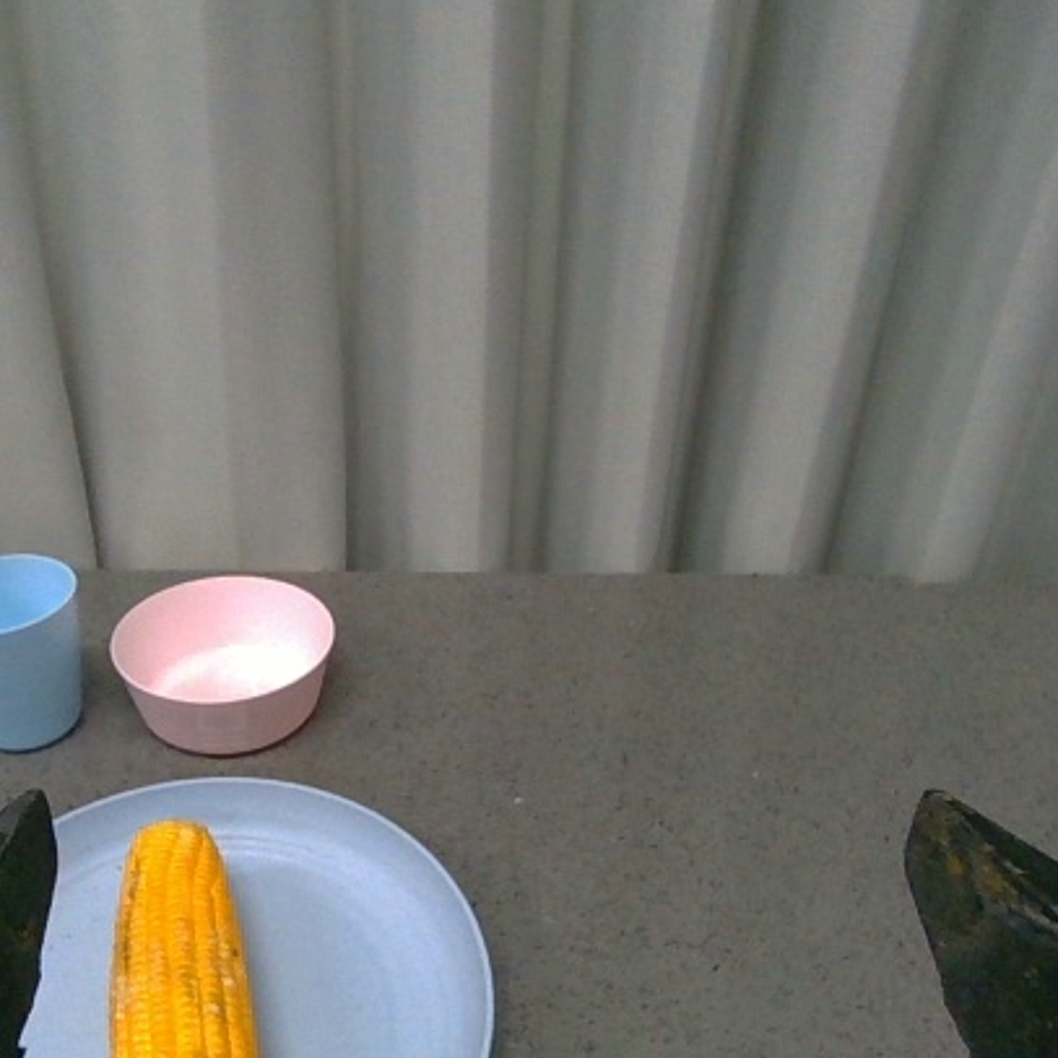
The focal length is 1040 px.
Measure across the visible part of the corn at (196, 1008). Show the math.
Physical size ≈ 4.8 cm
Edge pixels: (110, 1008), (250, 1008)
Apparent size = 250 - 110 = 140 px
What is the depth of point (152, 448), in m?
0.677
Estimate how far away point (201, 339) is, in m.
0.625
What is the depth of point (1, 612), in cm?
55.7
